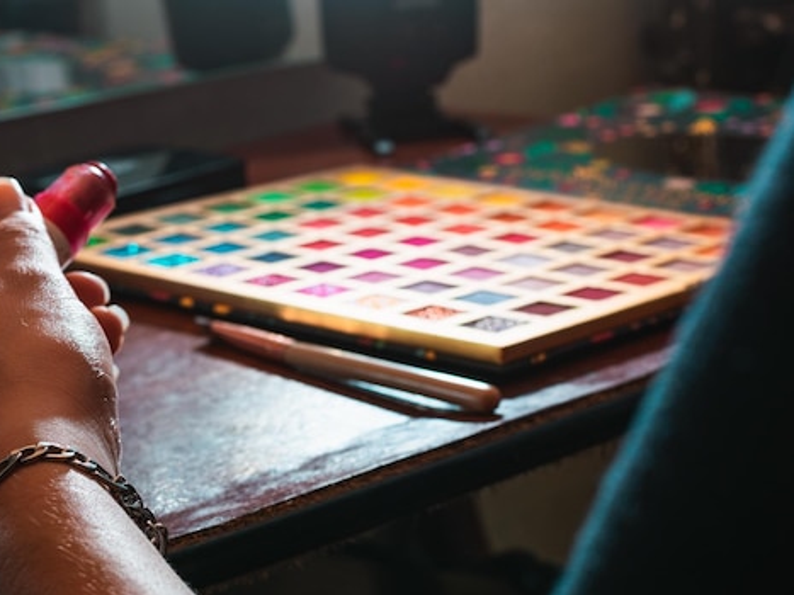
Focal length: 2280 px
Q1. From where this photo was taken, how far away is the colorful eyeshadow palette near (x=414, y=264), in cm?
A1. The camera is 97.5cm from the colorful eyeshadow palette near (x=414, y=264).

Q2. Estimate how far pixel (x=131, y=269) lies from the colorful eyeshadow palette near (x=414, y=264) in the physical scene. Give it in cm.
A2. About 12.3cm apart.

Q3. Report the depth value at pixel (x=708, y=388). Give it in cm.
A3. Roughly 49.9cm from the viewpoint.

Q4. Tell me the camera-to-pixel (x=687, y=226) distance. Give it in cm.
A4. I'd say 102.3cm.

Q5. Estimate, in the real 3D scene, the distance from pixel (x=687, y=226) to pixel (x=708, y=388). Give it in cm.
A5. Close to 53.6cm.

